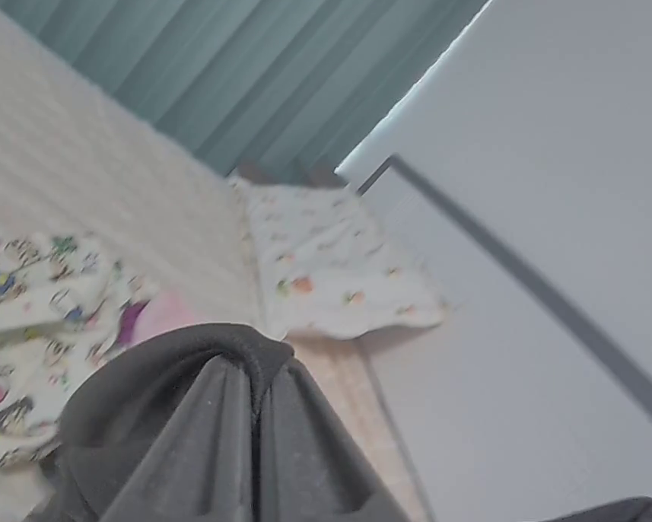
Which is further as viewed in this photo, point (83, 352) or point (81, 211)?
point (81, 211)

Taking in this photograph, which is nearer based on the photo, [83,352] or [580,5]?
[83,352]

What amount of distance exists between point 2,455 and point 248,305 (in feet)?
1.934

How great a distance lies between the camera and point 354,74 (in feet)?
4.978

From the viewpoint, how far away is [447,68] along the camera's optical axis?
1463 millimetres

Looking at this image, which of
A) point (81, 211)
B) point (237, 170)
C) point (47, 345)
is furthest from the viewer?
point (237, 170)

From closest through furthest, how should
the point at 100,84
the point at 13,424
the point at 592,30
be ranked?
the point at 13,424 → the point at 592,30 → the point at 100,84

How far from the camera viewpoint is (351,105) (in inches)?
62.74

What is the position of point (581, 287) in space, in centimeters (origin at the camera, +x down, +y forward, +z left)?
(7.2, 73.2, -49.7)

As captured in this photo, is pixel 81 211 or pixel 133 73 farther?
pixel 133 73

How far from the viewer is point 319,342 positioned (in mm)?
953

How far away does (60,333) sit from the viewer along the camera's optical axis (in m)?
0.325

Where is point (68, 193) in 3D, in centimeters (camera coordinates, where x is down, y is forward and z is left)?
(-9.8, 57.9, 43.9)

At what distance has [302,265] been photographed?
94.5 centimetres

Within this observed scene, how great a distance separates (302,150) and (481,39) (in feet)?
2.881

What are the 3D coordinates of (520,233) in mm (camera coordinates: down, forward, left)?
(-48, 900, -455)

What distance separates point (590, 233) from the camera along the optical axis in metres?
0.766

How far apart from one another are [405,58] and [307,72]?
43.9cm

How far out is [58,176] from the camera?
586mm

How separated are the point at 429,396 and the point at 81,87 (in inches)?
46.24

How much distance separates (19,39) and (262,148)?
103.2 cm

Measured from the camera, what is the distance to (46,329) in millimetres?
317

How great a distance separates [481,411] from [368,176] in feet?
2.981
